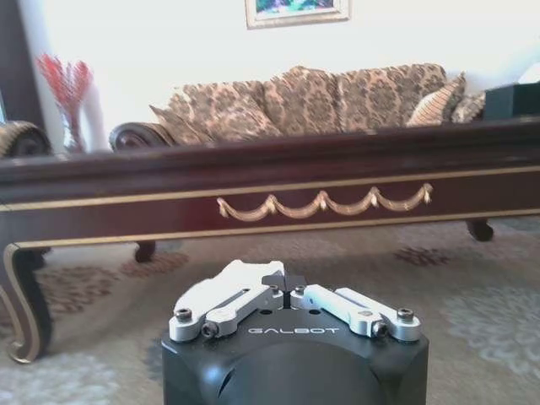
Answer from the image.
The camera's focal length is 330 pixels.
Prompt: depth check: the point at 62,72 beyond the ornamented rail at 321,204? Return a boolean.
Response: true

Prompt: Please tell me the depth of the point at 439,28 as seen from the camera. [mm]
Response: 2475 millimetres

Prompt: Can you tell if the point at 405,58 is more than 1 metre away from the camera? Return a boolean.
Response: true

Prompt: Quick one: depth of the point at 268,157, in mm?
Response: 680 millimetres

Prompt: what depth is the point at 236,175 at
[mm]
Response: 701 millimetres

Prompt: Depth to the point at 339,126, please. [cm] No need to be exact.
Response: 232 centimetres

